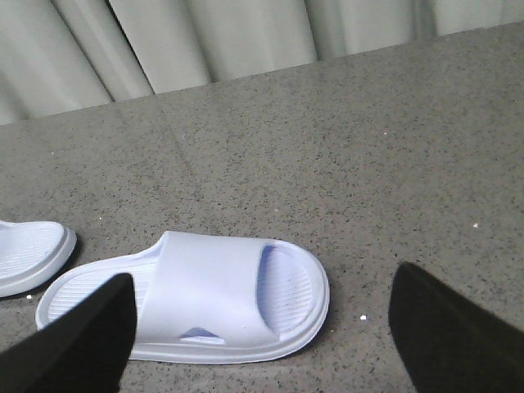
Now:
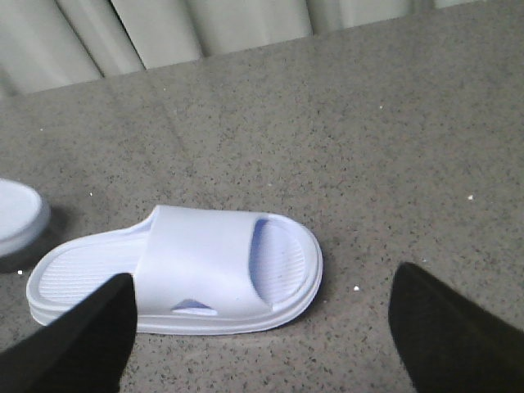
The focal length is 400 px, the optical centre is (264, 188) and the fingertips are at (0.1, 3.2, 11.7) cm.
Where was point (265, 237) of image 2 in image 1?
[272, 264]
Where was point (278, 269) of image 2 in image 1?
[285, 297]
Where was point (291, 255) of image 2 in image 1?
[297, 282]
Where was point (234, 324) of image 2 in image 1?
[241, 353]
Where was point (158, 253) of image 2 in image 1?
[167, 280]
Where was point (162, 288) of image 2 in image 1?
[170, 316]
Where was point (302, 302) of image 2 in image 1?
[309, 331]
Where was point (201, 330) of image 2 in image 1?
[208, 359]
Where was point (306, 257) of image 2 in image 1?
[313, 285]
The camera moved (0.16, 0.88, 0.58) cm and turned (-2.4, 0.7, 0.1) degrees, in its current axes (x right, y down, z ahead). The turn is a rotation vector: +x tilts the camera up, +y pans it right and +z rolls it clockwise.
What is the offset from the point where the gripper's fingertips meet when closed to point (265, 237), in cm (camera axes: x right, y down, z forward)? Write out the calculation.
Same point in image 1: (272, 264)
Lens distortion: small
Corrected for the turn = (272, 264) rotated by (2.4, -0.7, -0.1) degrees = (267, 247)
Parallax in y = 247 − 237 = 10 px
Pixels from centre = 247 − 188 = 59 px
Depth = (focal length × move down − pixels from centre × move ahead) ÷ parallax = (400 × 0.88 − 59 × 0.58) ÷ 10 = (352 − 34.22) ÷ 10 = 317.78 ÷ 10 = 31.8 cm
Right of the camera = (x − centre x) × depth ÷ focal length = (265 − 264) × 31.8 ÷ 400 = 0.1 cm
Down from the camera = (y − centre y) × depth ÷ focal length = (237 − 188) × 31.8 ÷ 400 = 3.9 cm
Offset = (right, down, depth) − fingertips = (0.1, 3.9, 31.8) − (0.1, 3.2, 11.7) = (0.0, 0.7, 20.1) cm
Between the fingers? no
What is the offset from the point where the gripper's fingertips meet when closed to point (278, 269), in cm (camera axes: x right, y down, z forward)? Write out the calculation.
Same point in image 1: (285, 297)
Lens distortion: small
Corrected for the turn = (285, 297) rotated by (2.4, -0.7, -0.1) degrees = (280, 279)
Parallax in y = 279 − 269 = 10 px
Pixels from centre = 279 − 188 = 91 px
Depth = (focal length × move down − pixels from centre × move ahead) ÷ parallax = (400 × 0.88 − 91 × 0.58) ÷ 10 = (352 − 52.78) ÷ 10 = 299.22 ÷ 10 = 29.9 cm
Right of the camera = (x − centre x) × depth ÷ focal length = (278 − 264) × 29.9 ÷ 400 = 1.0 cm
Down from the camera = (y − centre y) × depth ÷ focal length = (269 − 188) × 29.9 ÷ 400 = 6.1 cm
Offset = (right, down, depth) − fingertips = (1.0, 6.1, 29.9) − (0.1, 3.2, 11.7) = (0.9, 2.9, 18.2) cm
Between the fingers? no
